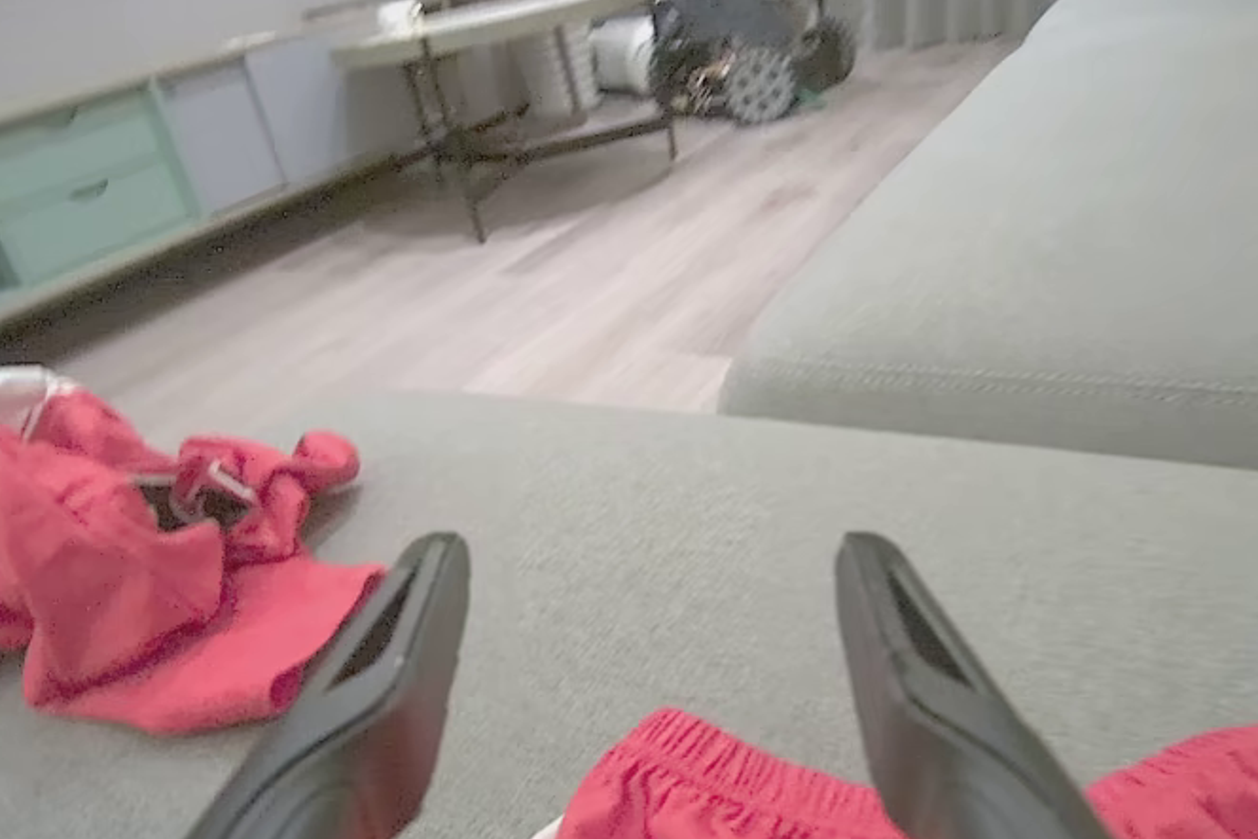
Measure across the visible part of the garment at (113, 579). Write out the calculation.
True span: about 12.1 cm
Edges: (107, 718), (121, 419)
Apparent span = sqrt((121 - 107)^2 + (718 - 419)^2) = 299 px
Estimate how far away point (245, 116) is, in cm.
222.9
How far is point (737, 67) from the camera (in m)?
2.732
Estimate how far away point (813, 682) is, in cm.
28.9
